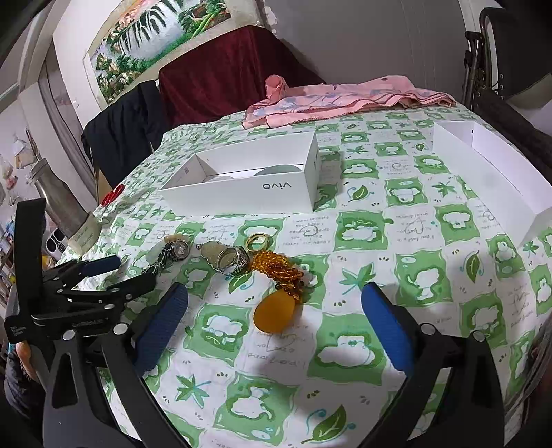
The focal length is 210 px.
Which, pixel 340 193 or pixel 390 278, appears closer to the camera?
pixel 390 278

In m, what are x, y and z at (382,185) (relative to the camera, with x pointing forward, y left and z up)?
(0.196, -0.112, 0.042)

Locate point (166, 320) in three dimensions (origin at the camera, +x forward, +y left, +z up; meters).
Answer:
(0.081, 0.049, -0.043)

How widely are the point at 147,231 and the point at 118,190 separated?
0.352m

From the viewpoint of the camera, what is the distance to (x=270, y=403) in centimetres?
9.2

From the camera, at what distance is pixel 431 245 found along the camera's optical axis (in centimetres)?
13.3

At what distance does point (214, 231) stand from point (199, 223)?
34mm

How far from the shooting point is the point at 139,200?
355mm

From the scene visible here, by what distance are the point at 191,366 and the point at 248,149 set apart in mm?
257

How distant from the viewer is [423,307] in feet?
0.342

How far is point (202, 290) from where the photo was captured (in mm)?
168

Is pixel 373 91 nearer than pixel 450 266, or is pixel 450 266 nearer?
pixel 450 266

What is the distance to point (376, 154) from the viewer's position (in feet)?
0.795

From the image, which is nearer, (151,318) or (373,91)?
(151,318)

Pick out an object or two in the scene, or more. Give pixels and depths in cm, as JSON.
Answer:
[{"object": "orange pendant", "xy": [274, 310], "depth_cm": 13.1}, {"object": "tabletop", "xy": [397, 179], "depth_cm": 19.6}, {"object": "white box", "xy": [242, 193], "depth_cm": 20.7}]

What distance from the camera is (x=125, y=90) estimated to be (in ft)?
2.588

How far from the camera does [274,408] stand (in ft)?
0.293

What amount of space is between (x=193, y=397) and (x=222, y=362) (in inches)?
1.42
